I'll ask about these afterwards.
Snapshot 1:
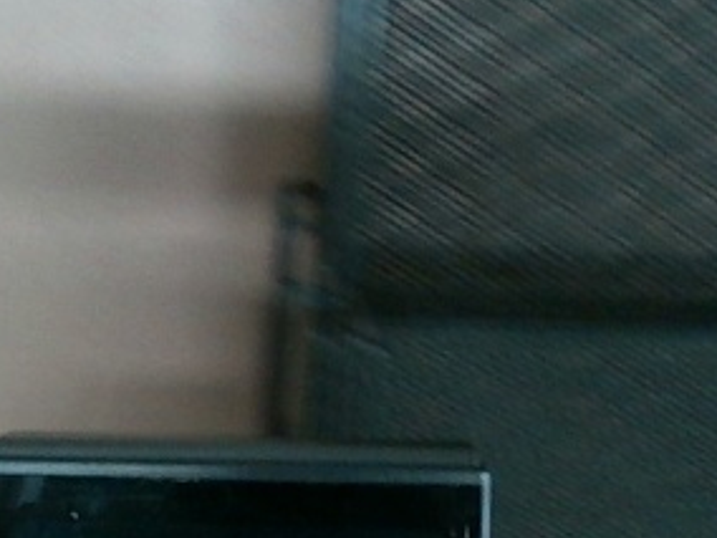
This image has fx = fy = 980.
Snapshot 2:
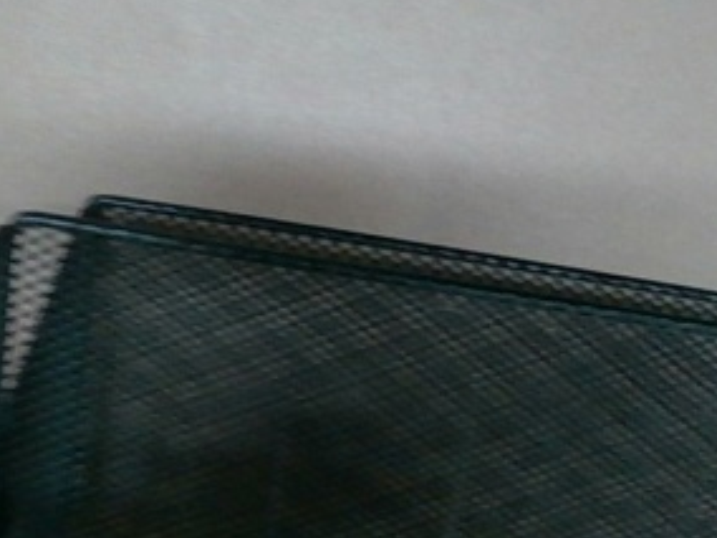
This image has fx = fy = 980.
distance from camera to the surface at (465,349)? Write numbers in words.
Eleven inches

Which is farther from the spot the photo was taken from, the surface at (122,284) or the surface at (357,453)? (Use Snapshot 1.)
The surface at (122,284)

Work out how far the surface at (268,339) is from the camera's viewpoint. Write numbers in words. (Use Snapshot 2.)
Eleven inches

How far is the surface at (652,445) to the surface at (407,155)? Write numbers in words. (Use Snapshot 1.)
Five inches

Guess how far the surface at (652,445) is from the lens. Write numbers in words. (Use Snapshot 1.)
Fourteen inches

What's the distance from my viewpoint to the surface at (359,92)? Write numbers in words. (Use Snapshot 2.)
Eleven inches

